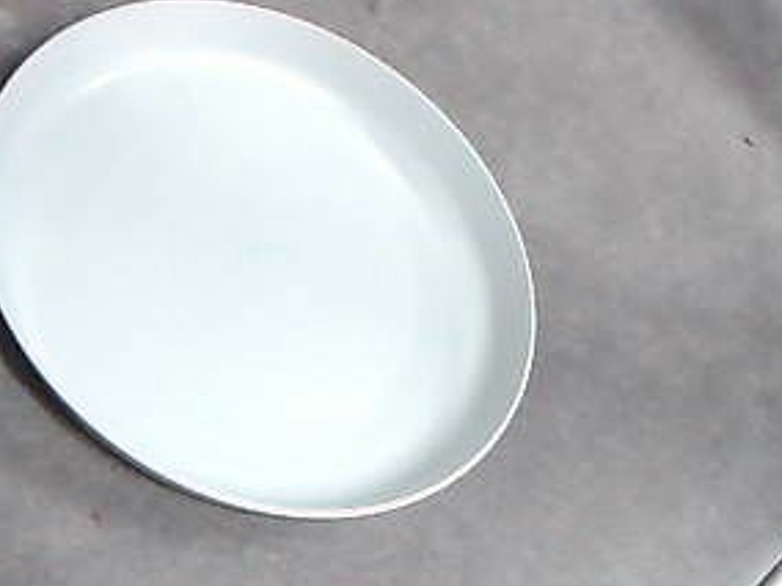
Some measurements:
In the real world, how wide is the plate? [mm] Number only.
187
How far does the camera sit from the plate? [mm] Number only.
404
